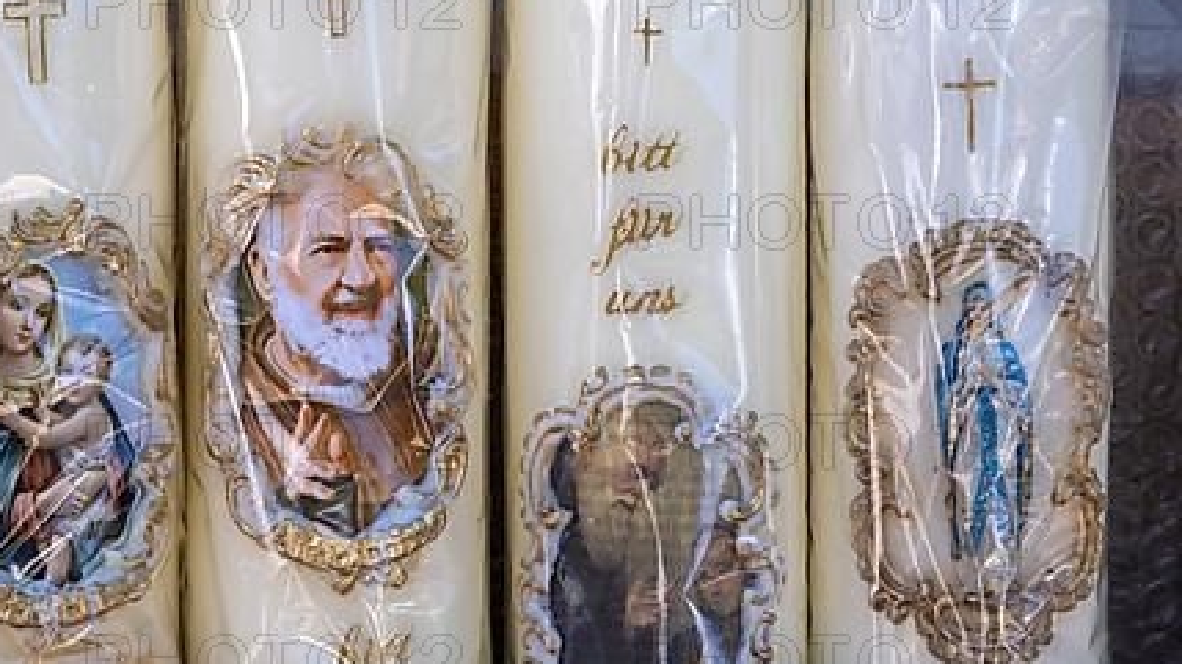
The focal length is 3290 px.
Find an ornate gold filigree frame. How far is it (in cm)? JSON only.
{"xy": [433, 381], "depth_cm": 65.3}
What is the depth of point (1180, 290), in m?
0.735
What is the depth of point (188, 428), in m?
0.668
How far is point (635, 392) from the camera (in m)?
0.658
